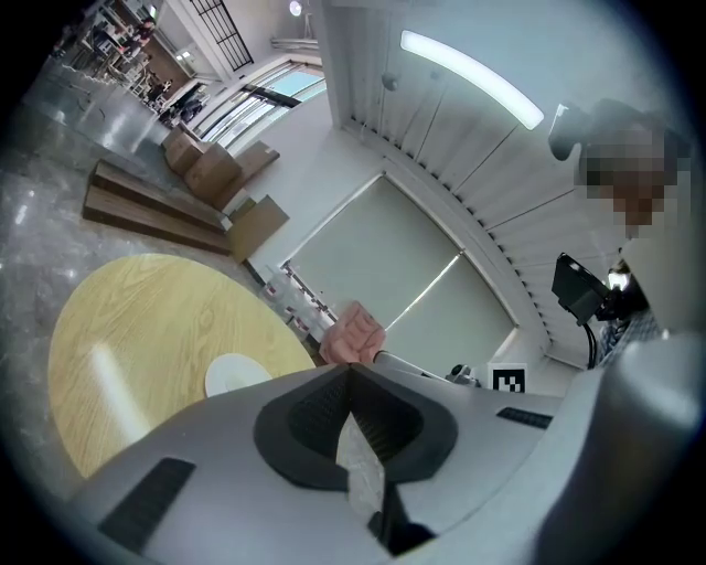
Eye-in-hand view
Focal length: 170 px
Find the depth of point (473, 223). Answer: 1.965 metres
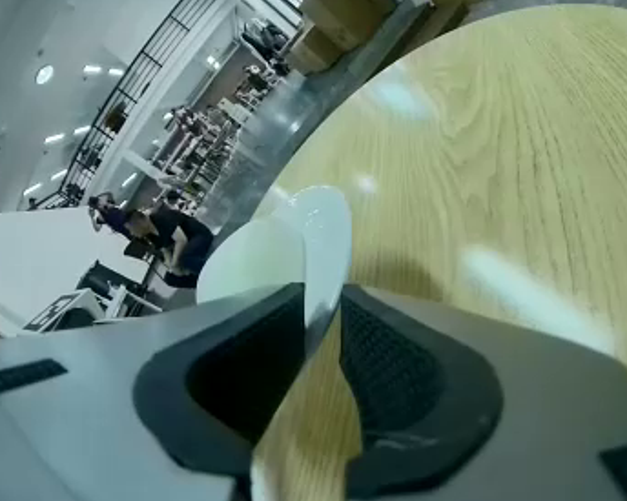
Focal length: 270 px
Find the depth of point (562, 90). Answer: 0.130 metres
